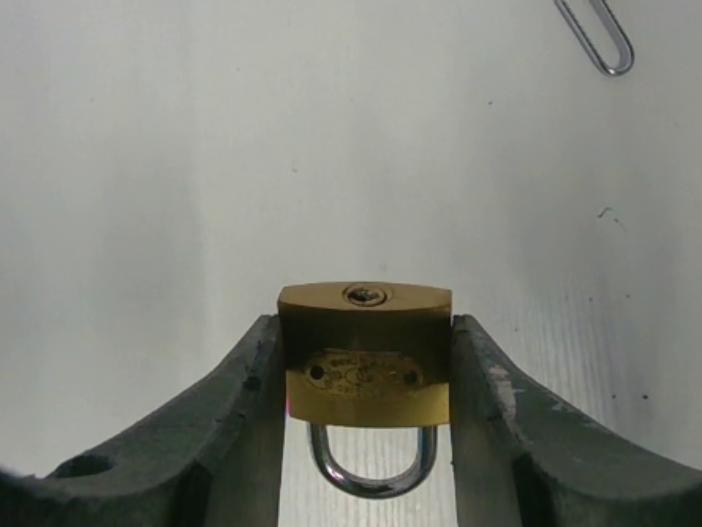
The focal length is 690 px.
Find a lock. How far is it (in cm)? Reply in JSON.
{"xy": [366, 329], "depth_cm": 13.8}
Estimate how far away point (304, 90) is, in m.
0.314
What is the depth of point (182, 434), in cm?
8.6
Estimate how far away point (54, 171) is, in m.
0.275
